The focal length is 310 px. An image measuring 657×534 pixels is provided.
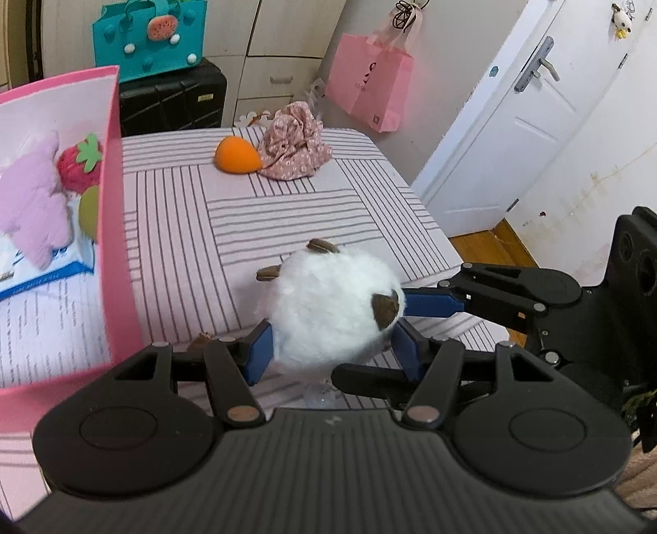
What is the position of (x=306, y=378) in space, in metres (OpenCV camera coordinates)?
(-0.013, 0.064, 0.148)

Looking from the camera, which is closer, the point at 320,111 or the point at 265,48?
the point at 265,48

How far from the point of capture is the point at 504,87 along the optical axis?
0.673 metres

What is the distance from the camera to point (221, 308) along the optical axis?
229 millimetres

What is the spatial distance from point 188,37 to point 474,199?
121.4 centimetres

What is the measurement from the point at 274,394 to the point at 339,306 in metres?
0.110

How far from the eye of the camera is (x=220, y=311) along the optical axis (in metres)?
0.227

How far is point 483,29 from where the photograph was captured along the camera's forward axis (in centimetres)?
56.0

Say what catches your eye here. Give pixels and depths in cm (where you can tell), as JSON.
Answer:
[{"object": "teal bag", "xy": [150, 37], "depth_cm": 48.9}, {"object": "white door", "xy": [513, 115], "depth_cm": 79.9}, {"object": "pink box", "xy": [119, 255]}, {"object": "pink plush", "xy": [35, 217]}, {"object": "orange foam egg", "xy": [236, 156], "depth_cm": 30.2}, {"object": "floral pink cloth", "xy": [296, 148], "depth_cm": 34.1}]

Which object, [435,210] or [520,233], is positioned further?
[520,233]

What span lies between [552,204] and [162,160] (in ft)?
5.709

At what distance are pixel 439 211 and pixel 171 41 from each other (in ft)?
3.579

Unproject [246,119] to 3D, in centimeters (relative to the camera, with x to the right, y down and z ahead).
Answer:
(-34.1, -54.3, 113.2)

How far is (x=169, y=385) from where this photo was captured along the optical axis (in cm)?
6.7

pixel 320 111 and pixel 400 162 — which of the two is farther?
pixel 320 111

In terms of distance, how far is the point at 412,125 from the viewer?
2.798 feet

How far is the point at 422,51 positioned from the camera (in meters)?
0.733

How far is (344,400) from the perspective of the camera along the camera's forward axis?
21.7 cm
